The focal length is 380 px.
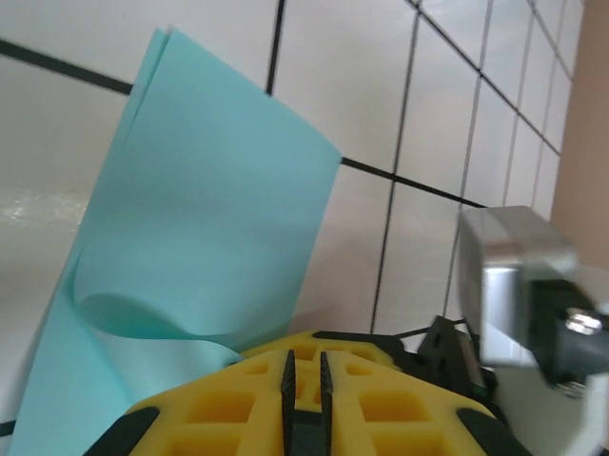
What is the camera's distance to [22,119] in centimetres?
9.7

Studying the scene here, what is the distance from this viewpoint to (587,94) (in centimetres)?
52.4

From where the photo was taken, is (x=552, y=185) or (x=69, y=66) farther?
(x=552, y=185)

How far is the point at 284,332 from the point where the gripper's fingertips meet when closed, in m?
0.082

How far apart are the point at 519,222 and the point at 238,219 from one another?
9.8cm

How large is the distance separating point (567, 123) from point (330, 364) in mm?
608

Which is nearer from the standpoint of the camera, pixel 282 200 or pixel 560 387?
pixel 560 387

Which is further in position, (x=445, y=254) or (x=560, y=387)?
(x=445, y=254)

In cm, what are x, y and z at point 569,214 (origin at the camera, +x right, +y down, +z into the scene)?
(37.4, -2.2, 52.2)

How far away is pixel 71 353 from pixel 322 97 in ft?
0.457

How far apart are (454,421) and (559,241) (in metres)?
0.066

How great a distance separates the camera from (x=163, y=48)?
0.120 meters

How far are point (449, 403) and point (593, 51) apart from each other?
659 millimetres

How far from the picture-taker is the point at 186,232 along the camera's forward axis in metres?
0.134

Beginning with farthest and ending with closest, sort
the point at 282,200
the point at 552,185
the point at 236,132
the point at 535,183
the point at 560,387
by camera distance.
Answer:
the point at 552,185 → the point at 535,183 → the point at 282,200 → the point at 236,132 → the point at 560,387

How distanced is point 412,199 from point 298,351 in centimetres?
13.2

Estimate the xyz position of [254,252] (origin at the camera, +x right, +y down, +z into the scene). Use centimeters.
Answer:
(-2.0, 0.9, 15.6)

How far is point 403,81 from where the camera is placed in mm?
218

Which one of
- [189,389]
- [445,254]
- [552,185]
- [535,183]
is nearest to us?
[189,389]

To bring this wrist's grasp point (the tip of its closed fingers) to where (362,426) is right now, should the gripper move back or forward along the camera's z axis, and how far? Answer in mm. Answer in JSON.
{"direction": "back", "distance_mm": 34}

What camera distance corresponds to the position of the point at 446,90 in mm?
256

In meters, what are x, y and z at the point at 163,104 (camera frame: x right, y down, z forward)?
(-0.045, -0.041, 0.122)

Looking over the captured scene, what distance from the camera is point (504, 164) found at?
354 millimetres

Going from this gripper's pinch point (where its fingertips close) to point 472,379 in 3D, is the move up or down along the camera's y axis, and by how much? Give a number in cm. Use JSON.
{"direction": "down", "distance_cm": 2.2}

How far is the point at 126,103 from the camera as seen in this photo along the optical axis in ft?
0.374

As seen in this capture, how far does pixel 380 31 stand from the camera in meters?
0.197

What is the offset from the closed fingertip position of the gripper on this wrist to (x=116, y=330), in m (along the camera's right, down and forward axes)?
(-0.061, -0.002, 0.026)
